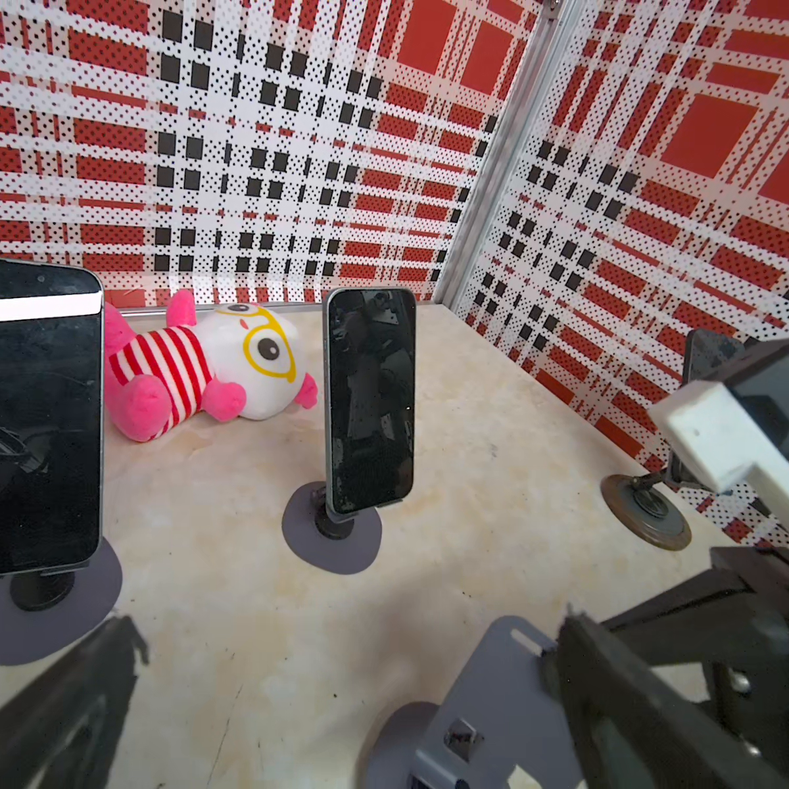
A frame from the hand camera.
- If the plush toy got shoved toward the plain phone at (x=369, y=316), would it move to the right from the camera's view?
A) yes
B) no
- A)
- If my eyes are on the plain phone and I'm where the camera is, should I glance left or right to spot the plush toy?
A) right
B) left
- B)
